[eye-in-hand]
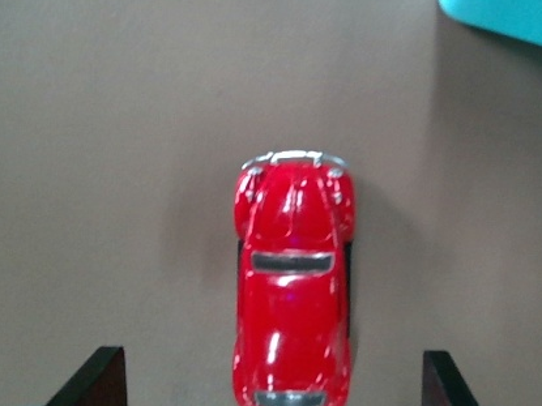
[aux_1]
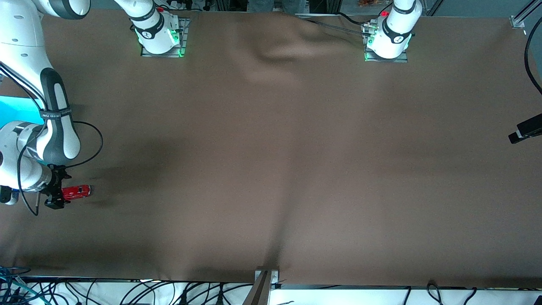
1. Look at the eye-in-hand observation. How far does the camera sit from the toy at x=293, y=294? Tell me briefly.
Maybe 18.2 cm.
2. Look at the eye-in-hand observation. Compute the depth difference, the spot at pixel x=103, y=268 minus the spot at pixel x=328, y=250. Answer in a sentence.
The gap is 3.5 cm.
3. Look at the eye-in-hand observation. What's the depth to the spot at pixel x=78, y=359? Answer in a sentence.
The depth is 22.1 cm.
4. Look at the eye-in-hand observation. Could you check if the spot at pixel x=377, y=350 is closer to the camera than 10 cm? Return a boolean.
False
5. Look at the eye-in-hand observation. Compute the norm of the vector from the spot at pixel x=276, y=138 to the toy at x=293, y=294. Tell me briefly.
Roughly 6.8 cm.
